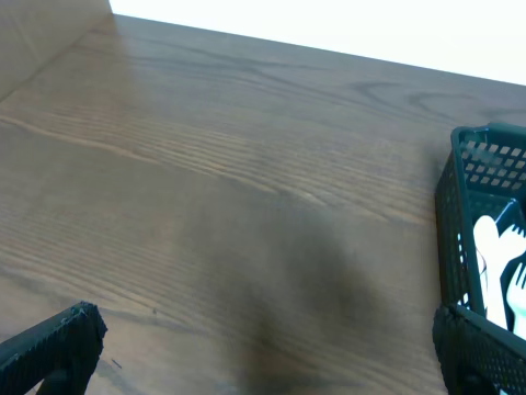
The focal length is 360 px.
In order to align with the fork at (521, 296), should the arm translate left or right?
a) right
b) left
a

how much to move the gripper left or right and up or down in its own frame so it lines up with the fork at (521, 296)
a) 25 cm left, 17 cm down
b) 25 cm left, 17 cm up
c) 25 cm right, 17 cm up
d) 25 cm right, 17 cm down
d

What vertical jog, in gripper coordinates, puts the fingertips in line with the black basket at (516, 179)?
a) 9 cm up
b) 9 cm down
b

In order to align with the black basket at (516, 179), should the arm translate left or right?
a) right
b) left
a

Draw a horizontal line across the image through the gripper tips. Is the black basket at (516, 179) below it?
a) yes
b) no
b

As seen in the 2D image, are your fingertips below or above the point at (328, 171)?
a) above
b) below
b

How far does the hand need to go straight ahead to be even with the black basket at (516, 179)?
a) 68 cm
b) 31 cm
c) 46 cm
b

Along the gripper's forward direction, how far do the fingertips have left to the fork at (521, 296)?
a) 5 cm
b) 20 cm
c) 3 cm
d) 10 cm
b

